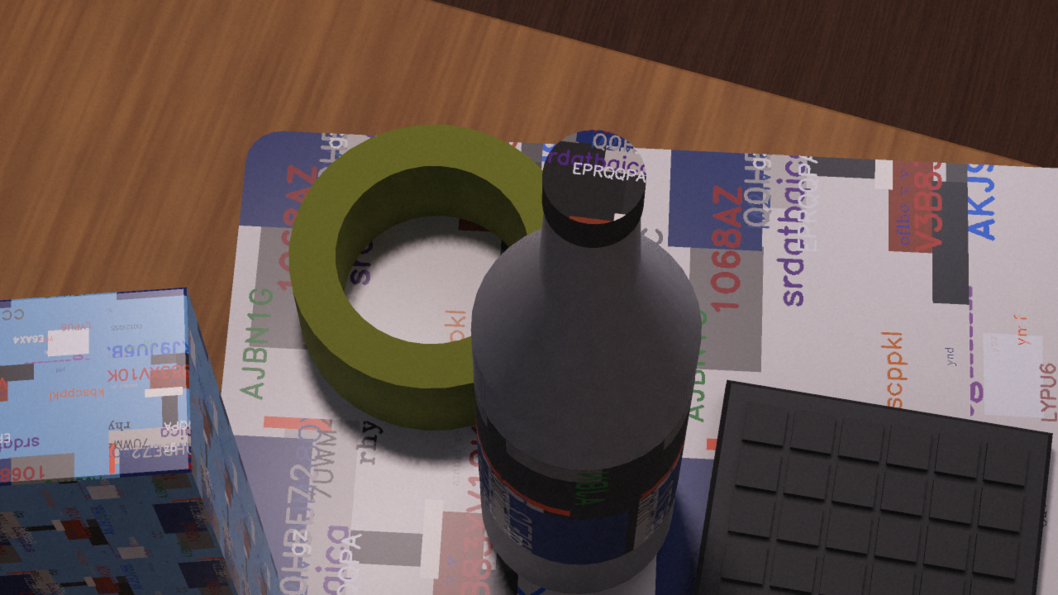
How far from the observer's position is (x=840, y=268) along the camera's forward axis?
1060 mm

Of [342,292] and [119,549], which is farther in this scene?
[342,292]

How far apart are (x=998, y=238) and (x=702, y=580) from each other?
19.7 centimetres

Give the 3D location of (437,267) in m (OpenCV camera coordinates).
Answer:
(-0.037, -0.012, 1.061)

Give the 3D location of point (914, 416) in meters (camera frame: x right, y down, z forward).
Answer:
(0.152, 0.047, 1.021)

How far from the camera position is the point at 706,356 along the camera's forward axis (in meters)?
1.045

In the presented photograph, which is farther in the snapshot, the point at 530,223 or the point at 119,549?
the point at 530,223

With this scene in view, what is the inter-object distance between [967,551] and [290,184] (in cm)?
31.5

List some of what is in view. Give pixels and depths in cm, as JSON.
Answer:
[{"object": "bottle", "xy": [583, 378], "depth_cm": 81.7}]

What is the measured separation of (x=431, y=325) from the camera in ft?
3.447

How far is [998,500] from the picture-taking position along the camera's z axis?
100.4 centimetres

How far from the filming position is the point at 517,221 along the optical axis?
40.39 inches

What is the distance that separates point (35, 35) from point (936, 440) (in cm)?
41.6

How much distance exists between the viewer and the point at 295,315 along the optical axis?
1052mm

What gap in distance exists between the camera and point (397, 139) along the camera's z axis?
103.0 cm

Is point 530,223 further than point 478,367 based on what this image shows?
Yes

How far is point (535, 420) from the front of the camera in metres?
0.836

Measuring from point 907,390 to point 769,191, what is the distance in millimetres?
103
